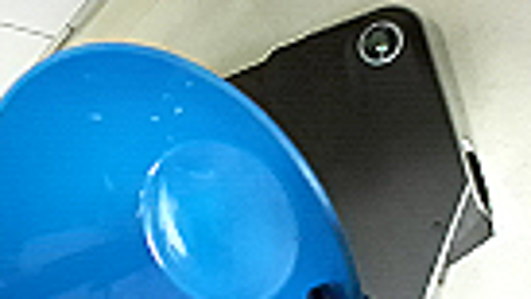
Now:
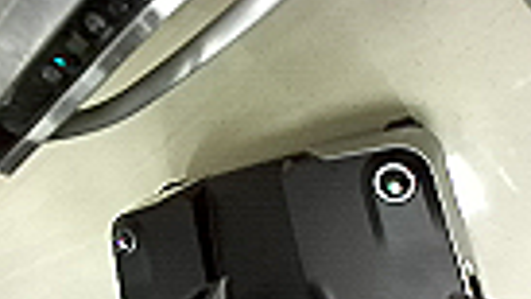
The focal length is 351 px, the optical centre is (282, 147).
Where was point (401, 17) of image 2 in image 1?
out of view
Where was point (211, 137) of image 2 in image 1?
hidden
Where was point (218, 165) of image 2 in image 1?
hidden
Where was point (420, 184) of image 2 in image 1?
[409, 39]
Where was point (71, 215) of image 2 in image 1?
hidden
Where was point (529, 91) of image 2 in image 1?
out of view
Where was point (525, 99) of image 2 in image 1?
out of view
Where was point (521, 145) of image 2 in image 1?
out of view
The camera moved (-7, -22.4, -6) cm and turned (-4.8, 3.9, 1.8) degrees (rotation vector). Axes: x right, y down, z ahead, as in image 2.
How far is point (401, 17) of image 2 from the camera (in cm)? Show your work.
Match in image 1: out of view, so can't triangulate
Depth by eye ≈ 74.3 cm
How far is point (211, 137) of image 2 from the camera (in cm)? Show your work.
Match in image 1: hidden, so can't triangulate
Depth by eye ≈ 93.8 cm
